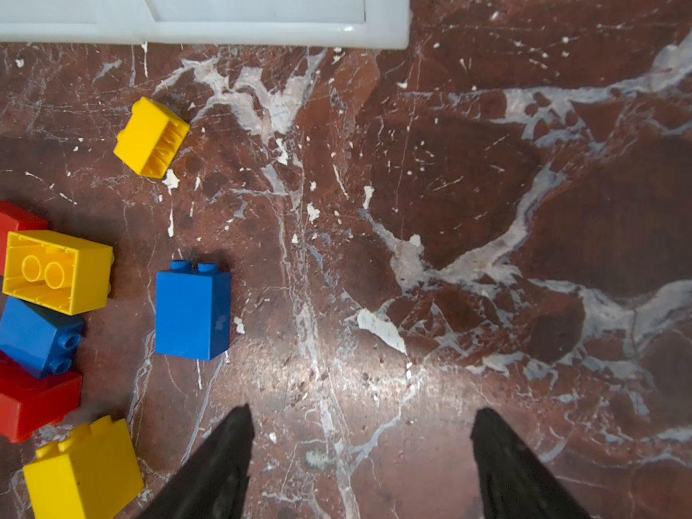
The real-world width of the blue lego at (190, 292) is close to 4cm.
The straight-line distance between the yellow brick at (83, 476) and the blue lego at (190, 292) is 10cm.
